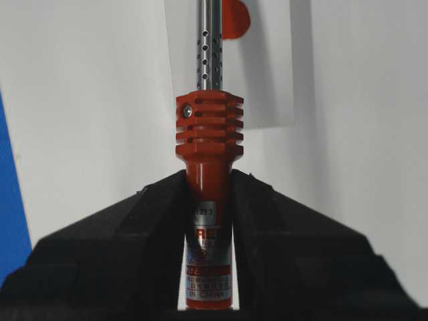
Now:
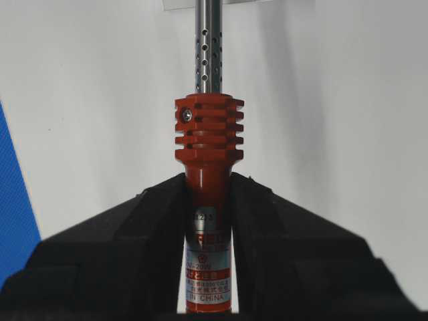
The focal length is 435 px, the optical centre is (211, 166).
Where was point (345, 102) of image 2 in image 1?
[362, 217]
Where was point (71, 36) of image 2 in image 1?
[108, 152]
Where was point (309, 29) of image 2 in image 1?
[327, 150]
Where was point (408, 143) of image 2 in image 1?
[427, 258]
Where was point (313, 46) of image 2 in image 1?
[330, 165]
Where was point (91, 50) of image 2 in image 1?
[125, 164]
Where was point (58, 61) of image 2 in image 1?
[94, 173]
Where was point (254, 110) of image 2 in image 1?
hidden
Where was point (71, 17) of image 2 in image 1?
[109, 135]
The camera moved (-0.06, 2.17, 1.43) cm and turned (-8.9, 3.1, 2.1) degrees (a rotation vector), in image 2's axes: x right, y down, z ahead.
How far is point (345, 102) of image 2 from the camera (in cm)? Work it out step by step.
Same point in image 1: (362, 217)
Lens distortion: small
Corrected for the turn = (362, 217) rotated by (8.9, -3.1, -2.1) degrees = (336, 144)
Shift in y = 144 - 102 = 42 px
Pixels from centre = 144 - 166 = -22 px
Depth = (focal length · move down - pixels from centre · move ahead) / shift = (435 · 2.17 - (-22) · 1.43) / 42 = (943.95 - (-31.46)) / 42 = 975.41 / 42 = 23.2 cm
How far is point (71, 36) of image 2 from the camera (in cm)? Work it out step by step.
Same point in image 1: (108, 152)
Lens distortion: small
Corrected for the turn = (108, 152) rotated by (8.9, -3.1, -2.1) degrees = (79, 87)
Shift in y = 87 - 36 = 51 px
Pixels from centre = 87 - 166 = -79 px
Depth = (focal length · move down - pixels from centre · move ahead) / shift = (435 · 2.17 - (-79) · 1.43) / 51 = (943.95 - (-112.97)) / 51 = 1056.92 / 51 = 20.7 cm
